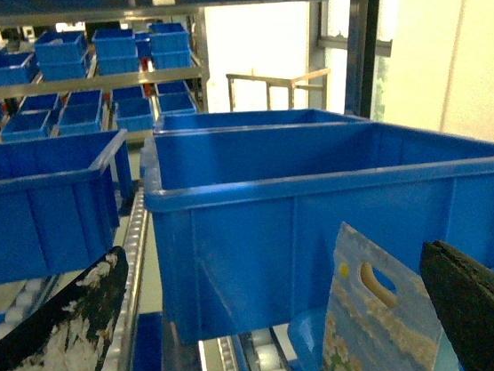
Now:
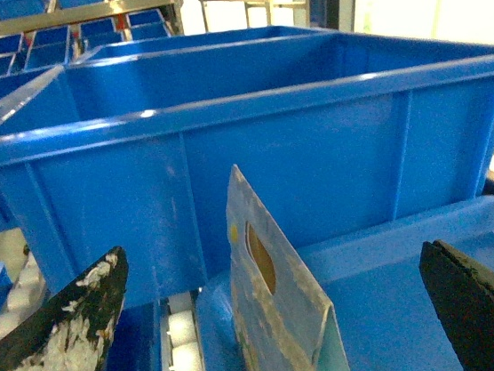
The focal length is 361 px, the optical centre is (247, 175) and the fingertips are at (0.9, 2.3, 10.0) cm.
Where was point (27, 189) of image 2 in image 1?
[185, 229]
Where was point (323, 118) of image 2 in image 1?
[391, 194]
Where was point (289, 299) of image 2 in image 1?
[412, 306]
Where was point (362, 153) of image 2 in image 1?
[417, 223]
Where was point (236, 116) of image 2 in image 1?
[334, 187]
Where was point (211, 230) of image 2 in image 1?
[301, 276]
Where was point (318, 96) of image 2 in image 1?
[390, 177]
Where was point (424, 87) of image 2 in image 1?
[465, 176]
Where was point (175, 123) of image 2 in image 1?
[294, 189]
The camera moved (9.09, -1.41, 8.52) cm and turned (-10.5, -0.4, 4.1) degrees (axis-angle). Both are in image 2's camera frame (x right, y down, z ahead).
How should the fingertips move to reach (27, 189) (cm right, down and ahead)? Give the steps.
Same point in image 1: (185, 229)
Lens distortion: small
Corrected for the turn = (185, 229) rotated by (10.5, 0.4, -4.1) degrees = (190, 167)
Disparity in x = 190 - 27 = 163 px
Pixels from centre = 190 - 247 = -57 px
Depth = (focal length * move right - pixels from centre * move ahead) / disparity = (361 * 9.09 - (-57) * 8.52) / 163 = (3281.49 - (-485.64)) / 163 = 3767.13 / 163 = 23.1 cm
Right of the camera ≈ -14.3 cm
Down from the camera ≈ 0.9 cm
Offset = (right, down, depth) - fingertips = (-14.3, 0.9, 23.1) - (0.9, 2.3, 10.0) = (-15.2, -1.4, 13.1) cm
Between the fingers? no
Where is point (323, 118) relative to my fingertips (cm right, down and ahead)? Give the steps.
Same point in image 1: (391, 194)
Lens distortion: small
Corrected for the turn = (391, 194) rotated by (10.5, 0.4, -4.1) degrees = (394, 117)
Disparity in x = 394 - 323 = 71 px
Pixels from centre = 394 - 247 = 147 px
Depth = (focal length * move right - pixels from centre * move ahead) / disparity = (361 * 9.09 - 147 * 8.52) / 71 = (3281.49 - 1252.44) / 71 = 2029.05 / 71 = 28.6 cm
Right of the camera = (x - centre x) * depth / focal length = (323 - 247) * 28.6 / 361 = 6.0 cm
Down from the camera = (y - centre y) * depth / focal length = (118 - 175) * 28.6 / 361 = -4.5 cm
Offset = (right, down, depth) - fingertips = (6.0, -4.5, 28.6) - (0.9, 2.3, 10.0) = (5.1, -6.8, 18.6) cm
Between the fingers? no
